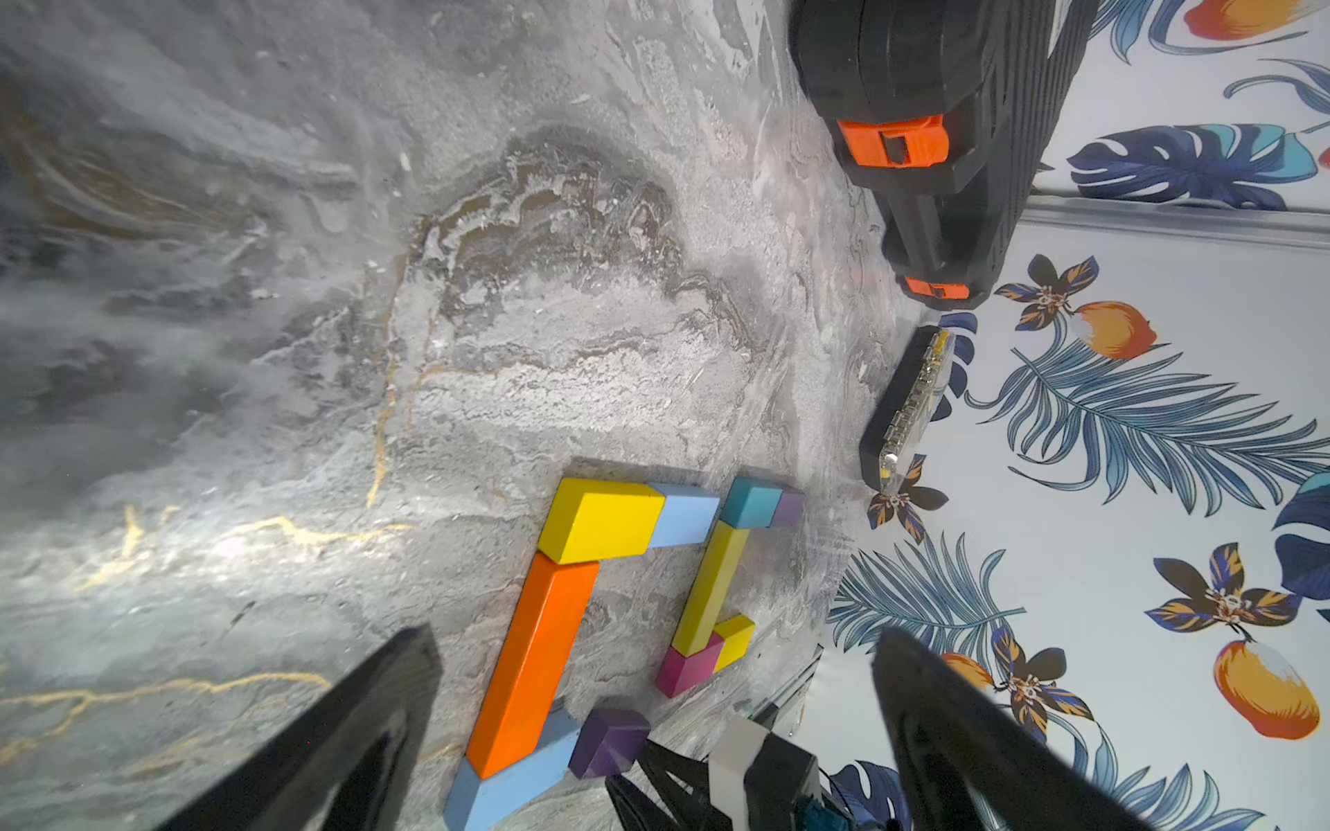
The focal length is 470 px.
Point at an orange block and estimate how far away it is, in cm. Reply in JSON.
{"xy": [556, 593], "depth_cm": 19.2}
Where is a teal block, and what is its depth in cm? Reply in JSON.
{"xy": [755, 497], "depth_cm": 32.2}
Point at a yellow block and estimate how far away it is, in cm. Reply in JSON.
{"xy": [603, 514], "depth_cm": 19.7}
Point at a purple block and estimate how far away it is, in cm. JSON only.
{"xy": [612, 739], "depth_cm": 26.8}
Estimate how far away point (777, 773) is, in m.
0.241
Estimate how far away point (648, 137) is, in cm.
17.4
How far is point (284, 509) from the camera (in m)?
0.121
